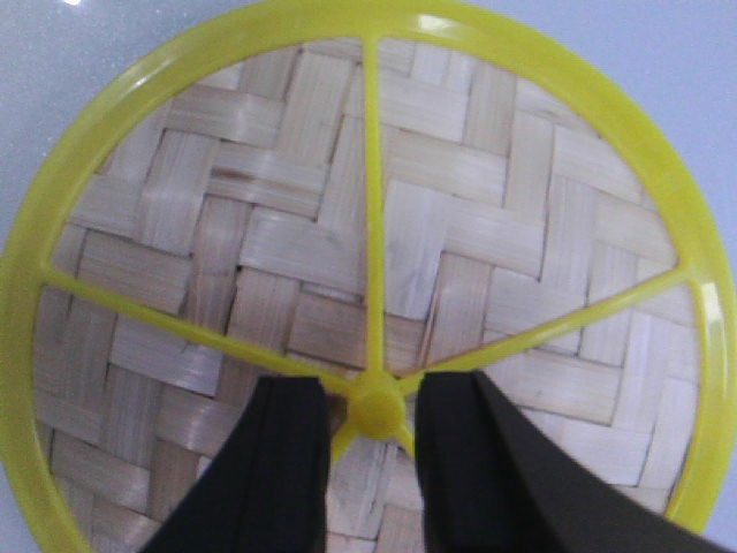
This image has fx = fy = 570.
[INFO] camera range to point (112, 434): 15.7 centimeters.
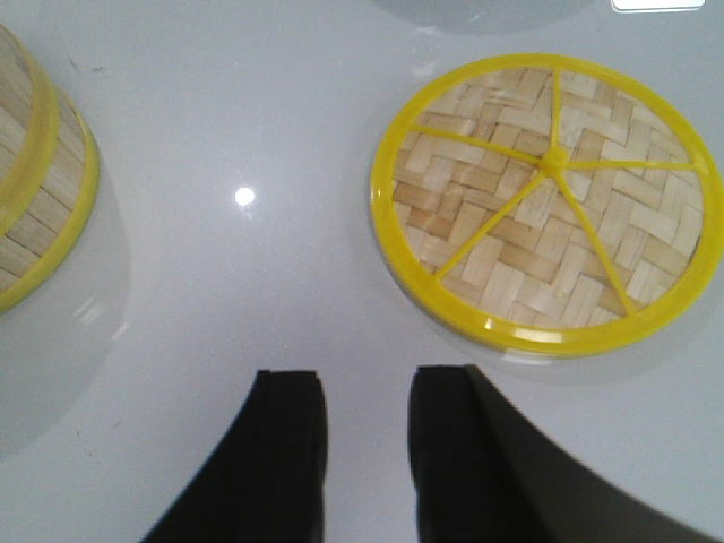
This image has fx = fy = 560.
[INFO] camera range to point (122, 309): 36.5 centimeters.
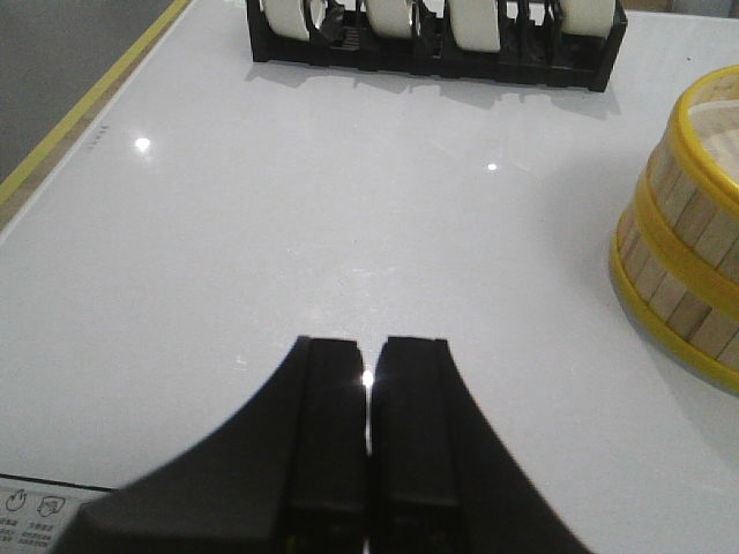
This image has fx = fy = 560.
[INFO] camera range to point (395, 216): 48.2 centimeters.
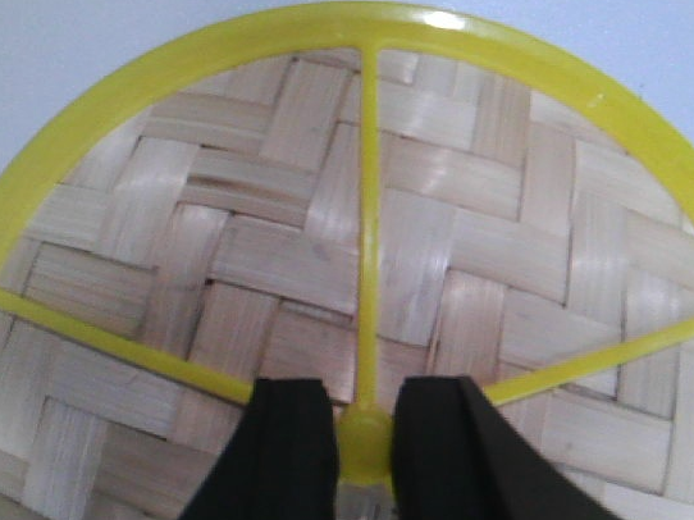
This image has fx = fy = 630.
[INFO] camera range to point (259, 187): 14.7 centimeters.
